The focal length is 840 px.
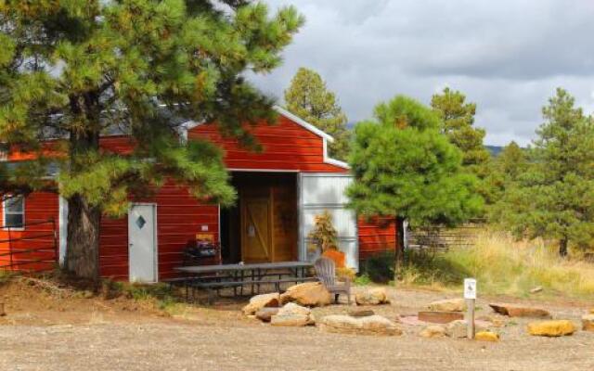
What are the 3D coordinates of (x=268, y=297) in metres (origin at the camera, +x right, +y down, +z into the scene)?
(-0.49, 1.93, 14.49)

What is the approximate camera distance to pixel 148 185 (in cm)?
1416

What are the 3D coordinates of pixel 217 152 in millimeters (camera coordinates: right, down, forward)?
(-1305, -542, 13805)

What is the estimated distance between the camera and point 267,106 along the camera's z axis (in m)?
15.2

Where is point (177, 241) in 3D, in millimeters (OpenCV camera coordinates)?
(-2655, 1250, 18688)

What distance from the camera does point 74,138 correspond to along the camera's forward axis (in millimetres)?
13938

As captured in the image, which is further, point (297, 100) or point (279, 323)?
point (297, 100)

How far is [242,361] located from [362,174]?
12.0 m

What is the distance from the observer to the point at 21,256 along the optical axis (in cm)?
1853

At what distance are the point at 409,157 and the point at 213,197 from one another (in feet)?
24.2

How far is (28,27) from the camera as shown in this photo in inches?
503

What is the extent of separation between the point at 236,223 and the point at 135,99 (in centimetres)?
1255

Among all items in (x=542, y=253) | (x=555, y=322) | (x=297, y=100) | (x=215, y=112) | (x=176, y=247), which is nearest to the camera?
(x=555, y=322)

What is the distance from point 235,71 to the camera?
46.8ft

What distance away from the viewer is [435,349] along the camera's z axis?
10586 mm

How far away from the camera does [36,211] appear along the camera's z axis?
1855cm

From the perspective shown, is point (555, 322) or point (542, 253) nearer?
point (555, 322)

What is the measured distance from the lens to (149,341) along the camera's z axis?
1018cm

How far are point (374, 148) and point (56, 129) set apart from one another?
862 centimetres

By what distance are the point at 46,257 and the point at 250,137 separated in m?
5.61

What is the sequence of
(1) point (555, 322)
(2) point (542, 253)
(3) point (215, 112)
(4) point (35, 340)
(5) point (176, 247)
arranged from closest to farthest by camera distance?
1. (4) point (35, 340)
2. (1) point (555, 322)
3. (3) point (215, 112)
4. (5) point (176, 247)
5. (2) point (542, 253)

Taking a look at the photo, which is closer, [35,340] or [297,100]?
[35,340]

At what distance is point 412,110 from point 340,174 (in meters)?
2.43
